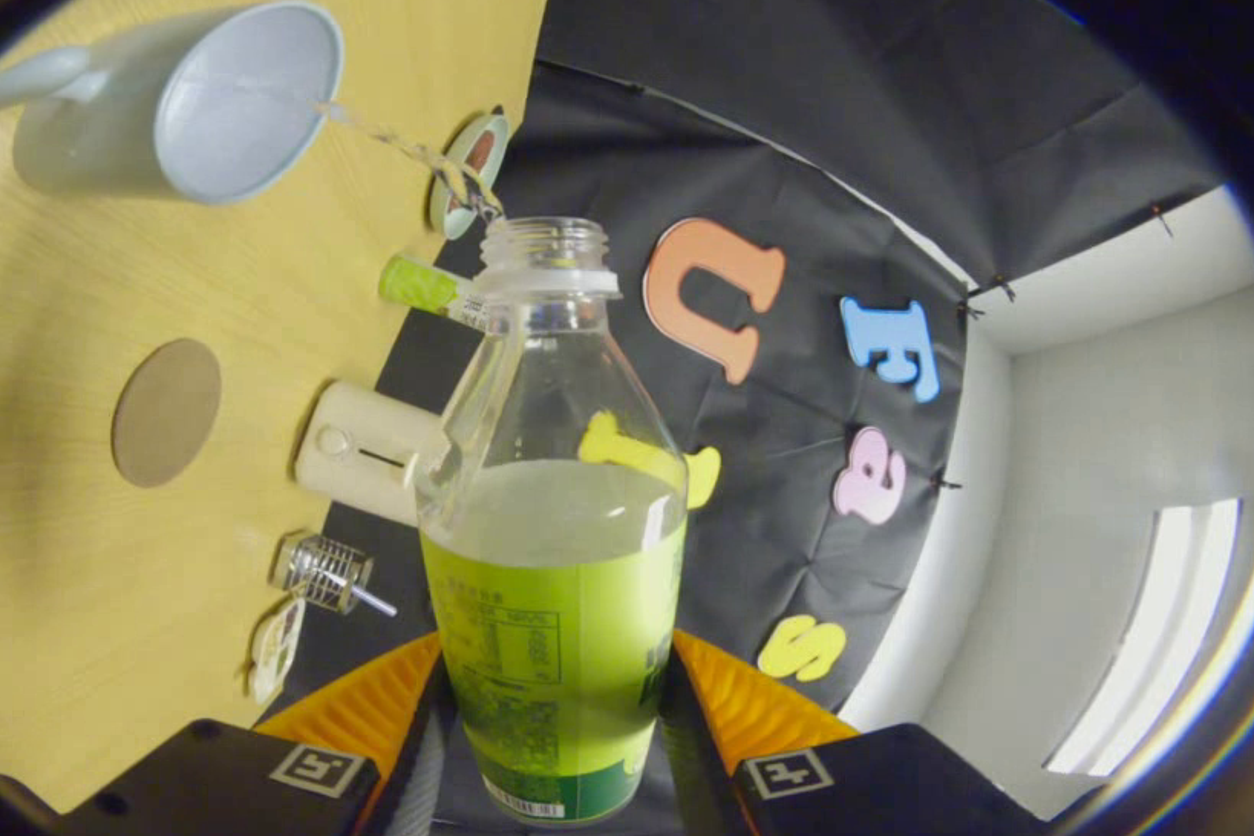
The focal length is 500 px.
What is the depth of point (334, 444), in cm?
52.3
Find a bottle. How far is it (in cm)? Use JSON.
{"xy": [555, 530], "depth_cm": 8.9}
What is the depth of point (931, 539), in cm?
114.4
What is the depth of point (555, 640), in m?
0.090
